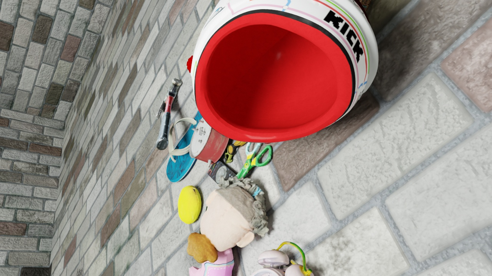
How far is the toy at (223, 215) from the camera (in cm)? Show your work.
Edge pixels: (251, 179), (197, 261)
True size ≈ 17.9 cm
Size in pixels = sqrt((251 - 197)^2 + (261 - 179)^2) = 98 px
Focal length ≈ 350 px
Depth = focal length * true size / size in pixels = 350 * 17.9 / 98 = 63.9 cm
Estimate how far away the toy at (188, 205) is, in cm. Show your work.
Edge pixels: (189, 185), (189, 224)
True size ≈ 9.5 cm
Size in pixels = 224 - 185 = 39 px
Depth = focal length * true size / size in pixels = 350 * 9.5 / 39 = 85.3 cm
